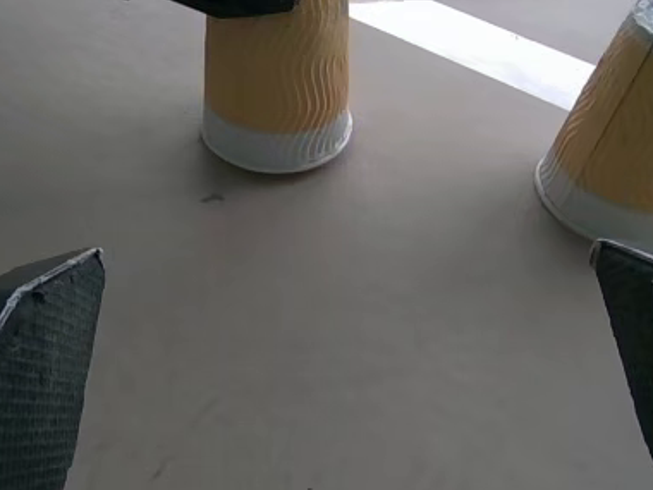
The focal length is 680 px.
- foreground pick, the surface at (207, 310) vs the surface at (533, 246): The surface at (207, 310).
- foreground pick, the surface at (102, 81) vs the surface at (346, 313): The surface at (346, 313).
- the surface at (183, 138) depth from viewpoint: 29.8 centimeters.
- range to the surface at (366, 177): 29.4 centimeters.
- depth of the surface at (440, 227): 27.9 centimeters.
